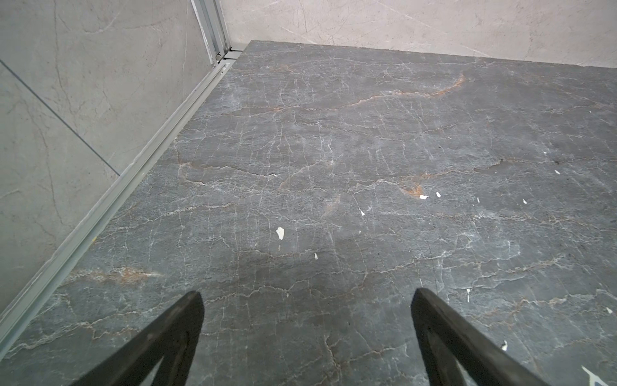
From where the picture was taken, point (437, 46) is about 348mm away.
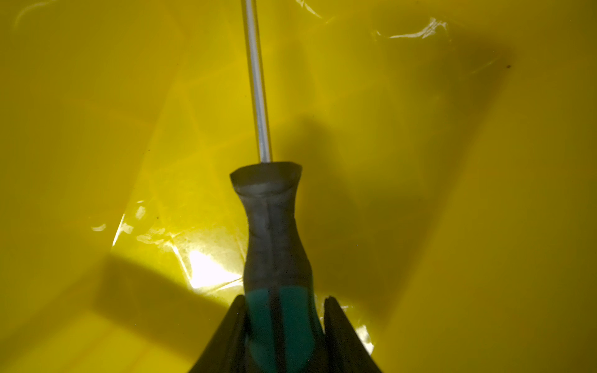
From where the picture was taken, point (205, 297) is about 119mm away.
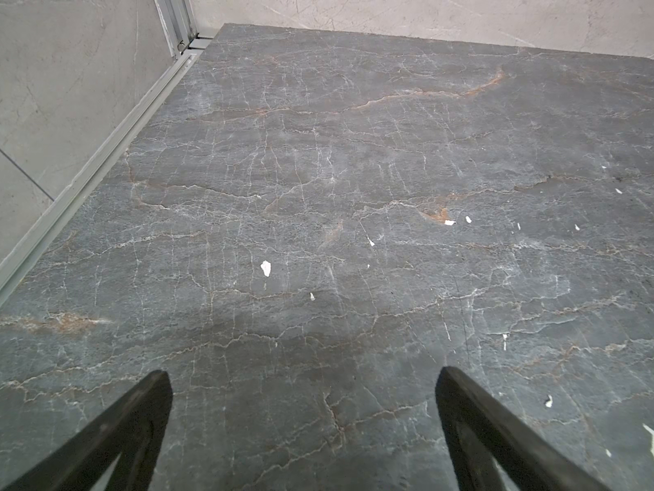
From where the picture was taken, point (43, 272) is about 162mm away.
